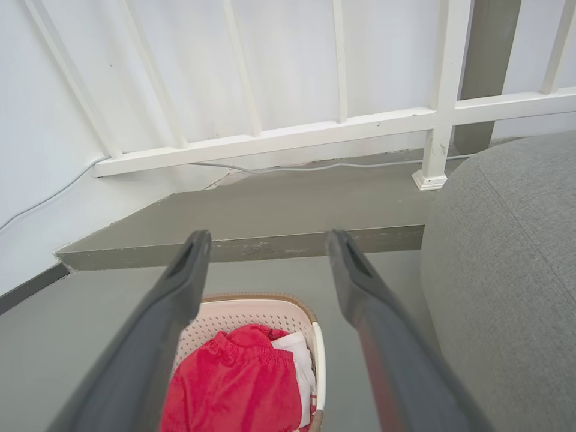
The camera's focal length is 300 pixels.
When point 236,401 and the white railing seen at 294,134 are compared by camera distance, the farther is the white railing seen at 294,134.
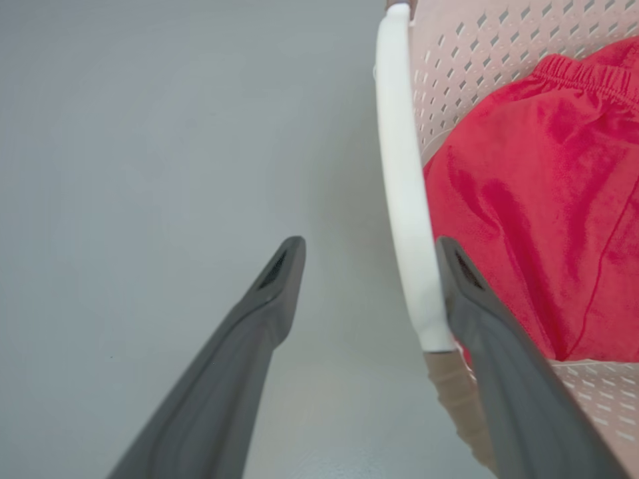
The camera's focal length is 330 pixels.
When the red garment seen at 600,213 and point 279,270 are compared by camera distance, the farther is the red garment seen at 600,213.
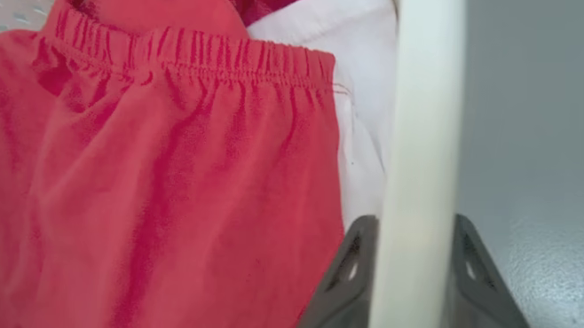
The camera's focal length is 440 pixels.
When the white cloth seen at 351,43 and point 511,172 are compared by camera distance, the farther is point 511,172.
